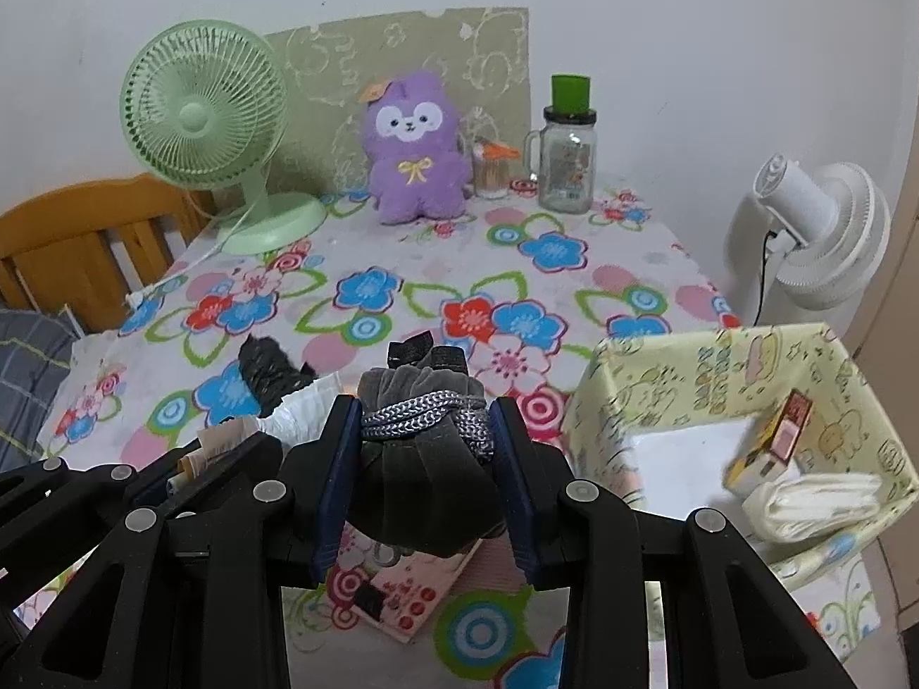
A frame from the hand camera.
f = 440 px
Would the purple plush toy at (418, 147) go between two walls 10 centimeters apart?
no

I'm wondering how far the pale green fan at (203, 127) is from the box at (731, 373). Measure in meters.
0.541 meters

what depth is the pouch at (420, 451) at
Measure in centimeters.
10.3 centimeters

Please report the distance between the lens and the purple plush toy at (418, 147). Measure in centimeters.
54.5 centimeters

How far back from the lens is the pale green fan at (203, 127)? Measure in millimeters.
413 millimeters

